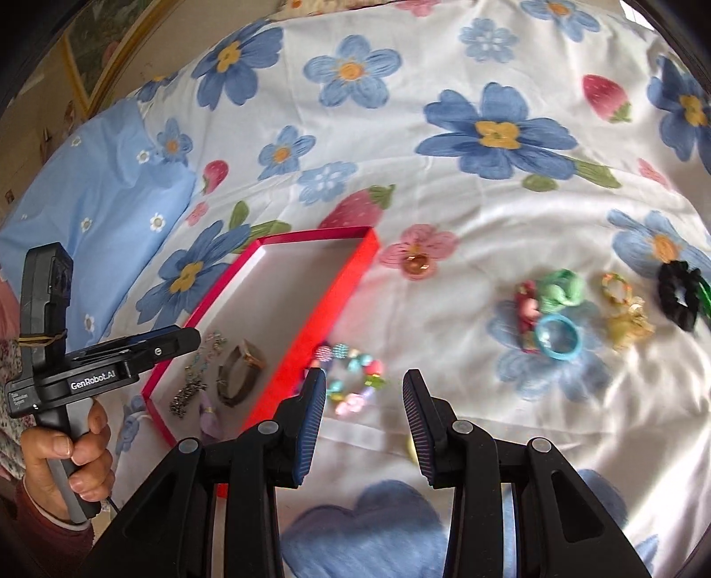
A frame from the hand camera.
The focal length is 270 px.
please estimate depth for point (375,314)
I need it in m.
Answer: Maybe 0.242 meters.
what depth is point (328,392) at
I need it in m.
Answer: Maybe 0.200 meters.
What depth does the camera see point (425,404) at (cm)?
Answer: That's 9.1 centimeters.
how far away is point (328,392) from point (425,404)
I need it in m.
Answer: I'd say 0.123 meters.
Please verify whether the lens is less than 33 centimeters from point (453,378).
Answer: yep
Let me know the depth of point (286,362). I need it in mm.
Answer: Estimated at 197 millimeters.
